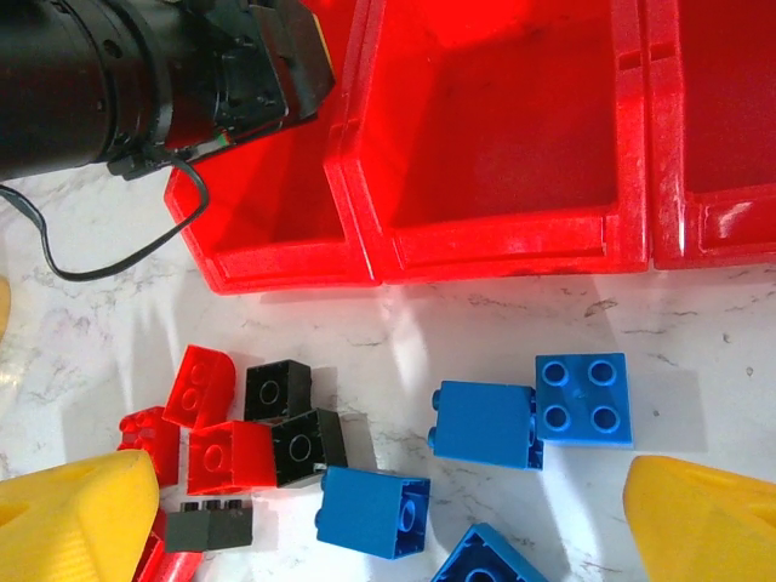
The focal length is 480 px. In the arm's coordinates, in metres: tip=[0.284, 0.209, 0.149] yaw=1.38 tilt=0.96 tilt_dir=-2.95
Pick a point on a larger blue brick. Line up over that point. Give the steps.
Larger blue brick: at (372, 514)
Where the gripper would land: (540, 497)
Error right in the image ≈ -0.063 m
Error up in the image ≈ -0.007 m
Image right, in the arm's axes = (cos(yaw), sin(yaw)) = (cos(1.38), sin(1.38)) = (0.190, 0.982)
Image up, in the arm's axes = (-sin(yaw), cos(yaw)) = (-0.982, 0.190)
Move = error right × image right + error up × image up = -0.063 × (0.190, 0.982) + (-0.007) × (-0.982, 0.190) = (-0.005, -0.063) m
Target = tip + move = (0.284, 0.209) + (-0.005, -0.063) = (0.279, 0.146) m
Distance to move = √((-0.005)² + (-0.063)²) = 0.063 m
Lined up already (within 0.02 m)? 0.063 ≥ 0.02, so no
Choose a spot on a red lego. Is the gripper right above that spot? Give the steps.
Red lego: at (203, 388)
Where the gripper would land: (540, 497)
Error right in the image ≈ -0.182 m
Error up in the image ≈ 0.061 m
Image right, in the arm's axes = (cos(yaw), sin(yaw)) = (cos(1.38), sin(1.38)) = (0.190, 0.982)
Image up, in the arm's axes = (-sin(yaw), cos(yaw)) = (-0.982, 0.190)
Move = error right × image right + error up × image up = -0.182 × (0.190, 0.982) + 0.061 × (-0.982, 0.190) = (-0.094, -0.167) m
Target = tip + move = (0.284, 0.209) + (-0.094, -0.167) = (0.190, 0.042) m
Distance to move = √((-0.094)² + (-0.167)²) = 0.192 m
Lined up (within 0.02 m)? 0.192 ≥ 0.02, so no
